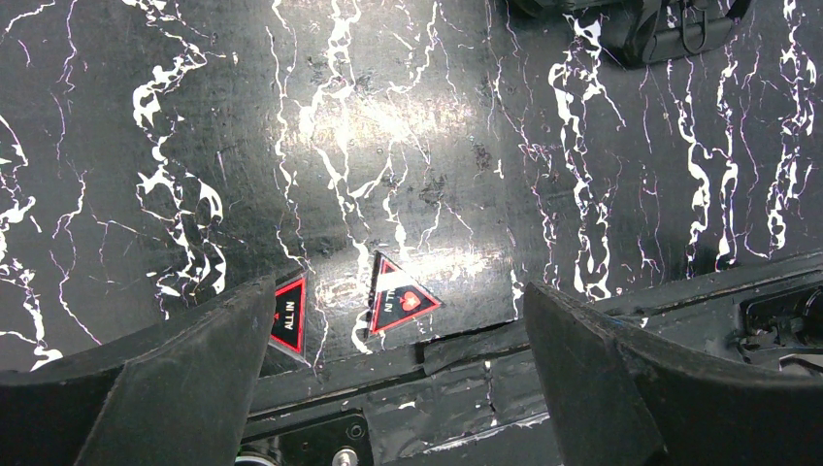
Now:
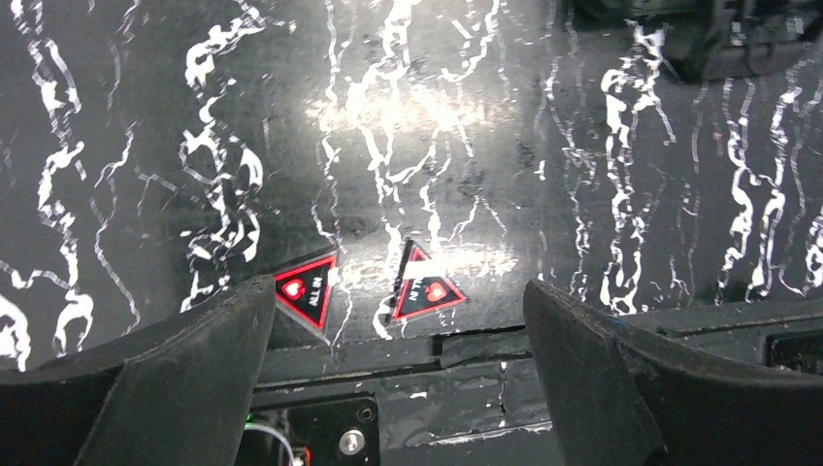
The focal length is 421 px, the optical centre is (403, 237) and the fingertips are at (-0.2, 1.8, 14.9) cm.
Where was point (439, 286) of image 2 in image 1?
[412, 294]
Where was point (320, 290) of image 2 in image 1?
[294, 314]
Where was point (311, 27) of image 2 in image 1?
[254, 56]
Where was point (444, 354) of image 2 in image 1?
[427, 361]
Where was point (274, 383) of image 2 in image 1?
[260, 412]
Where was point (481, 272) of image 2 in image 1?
[453, 275]
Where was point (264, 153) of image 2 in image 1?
[222, 185]
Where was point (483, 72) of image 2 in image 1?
[430, 80]
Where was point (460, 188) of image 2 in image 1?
[422, 196]
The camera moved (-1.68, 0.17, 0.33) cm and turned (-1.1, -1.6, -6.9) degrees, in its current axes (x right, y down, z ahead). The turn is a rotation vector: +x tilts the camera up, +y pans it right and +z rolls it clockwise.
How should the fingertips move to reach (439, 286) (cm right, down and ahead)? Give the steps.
Match in image 1: (412, 294)
Lens distortion: small
Without the rotation = (412, 294) rotated by (1.1, 1.6, 6.9) degrees = (417, 287)
Parallax in x = 417 - 439 = -22 px
Pixels from centre = 417 - 403 = 14 px
Depth = (focal length × move right - pixels from centre × move ahead) / parallax = (421 × (-1.68) - 14 × 0.33) / (-22) = (-707.28 - 4.62) / (-22) = -711.9 / (-22) = 32.4 cm
Right of the camera = (x - centre x) × depth / focal length = (439 - 403) × 32.4 / 421 = 2.8 cm
Down from the camera = (y - centre y) × depth / focal length = (286 - 237) × 32.4 / 421 = 3.8 cm
Offset = (right, down, depth) - fingertips = (2.8, 3.8, 32.4) - (-0.2, 1.8, 14.9) = (3.0, 2.0, 17.5) cm
If I closed now, would that point be between the fingertips? no
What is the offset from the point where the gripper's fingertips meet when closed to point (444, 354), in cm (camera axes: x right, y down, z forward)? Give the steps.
Match in image 1: (427, 361)
Lens distortion: small
Without the rotation = (427, 361) rotated by (1.1, 1.6, 6.9) degrees = (424, 355)
Parallax in x = 424 - 444 = -20 px
Pixels from centre = 424 - 403 = 21 px
Depth = (focal length × move right - pixels from centre × move ahead) / parallax = (421 × (-1.68) - 21 × 0.33) / (-20) = (-707.28 - 6.93) / (-20) = -714.21 / (-20) = 35.7 cm
Right of the camera = (x - centre x) × depth / focal length = (444 - 403) × 35.7 / 421 = 3.5 cm
Down from the camera = (y - centre y) × depth / focal length = (354 - 237) × 35.7 / 421 = 9.9 cm
Offset = (right, down, depth) - fingertips = (3.5, 9.9, 35.7) - (-0.2, 1.8, 14.9) = (3.7, 8.1, 20.8) cm
If I closed now, would that point be between the fingertips? no
